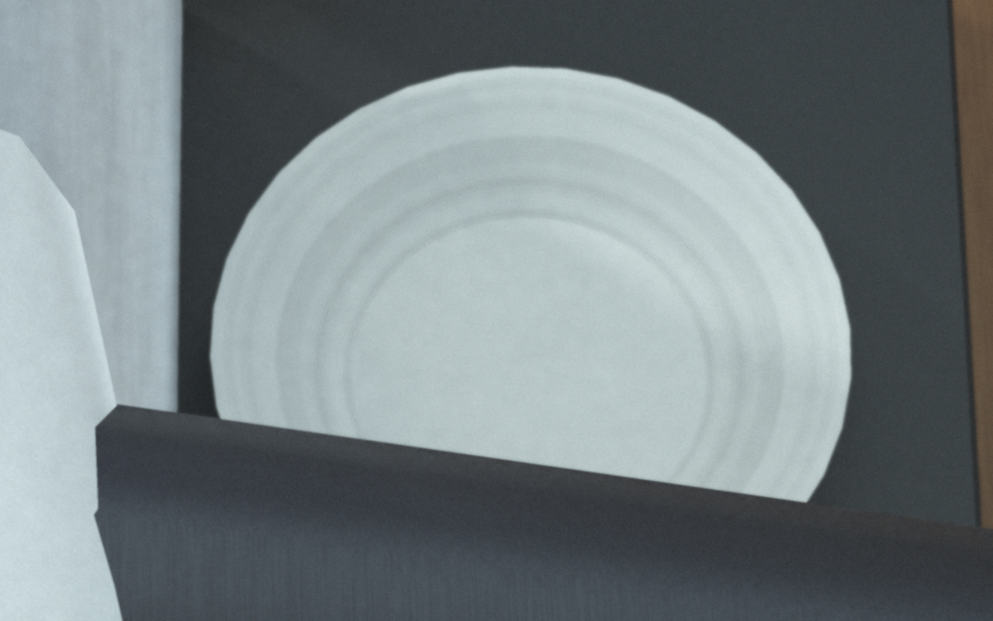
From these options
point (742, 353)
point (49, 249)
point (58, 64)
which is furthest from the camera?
point (742, 353)

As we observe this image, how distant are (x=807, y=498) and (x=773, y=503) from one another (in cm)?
38.0

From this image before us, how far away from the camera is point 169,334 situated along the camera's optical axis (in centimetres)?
89.9

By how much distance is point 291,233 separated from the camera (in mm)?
931

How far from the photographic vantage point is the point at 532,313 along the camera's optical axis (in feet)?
3.073

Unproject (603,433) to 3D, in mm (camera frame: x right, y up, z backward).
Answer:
(28, -32, -921)

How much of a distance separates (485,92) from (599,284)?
0.197 feet

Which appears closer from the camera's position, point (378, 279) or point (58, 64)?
point (58, 64)

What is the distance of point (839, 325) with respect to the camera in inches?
36.08

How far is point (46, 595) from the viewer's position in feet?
1.425

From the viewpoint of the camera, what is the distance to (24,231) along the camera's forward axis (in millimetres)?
466

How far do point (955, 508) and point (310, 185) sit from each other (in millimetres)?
189

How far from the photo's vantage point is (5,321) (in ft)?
1.488

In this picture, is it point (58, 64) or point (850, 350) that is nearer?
point (58, 64)

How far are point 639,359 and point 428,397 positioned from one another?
0.186ft

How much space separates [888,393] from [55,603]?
52.2 centimetres

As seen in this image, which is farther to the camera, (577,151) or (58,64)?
(577,151)

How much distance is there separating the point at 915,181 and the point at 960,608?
471mm

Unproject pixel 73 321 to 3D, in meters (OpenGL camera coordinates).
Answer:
(-0.056, -0.002, -0.472)

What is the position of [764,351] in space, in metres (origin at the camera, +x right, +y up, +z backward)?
(0.070, -0.011, -0.925)

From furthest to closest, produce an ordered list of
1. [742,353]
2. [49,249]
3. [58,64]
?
1. [742,353]
2. [58,64]
3. [49,249]

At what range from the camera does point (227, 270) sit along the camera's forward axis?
3.018 feet

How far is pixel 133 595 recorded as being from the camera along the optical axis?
0.447 metres
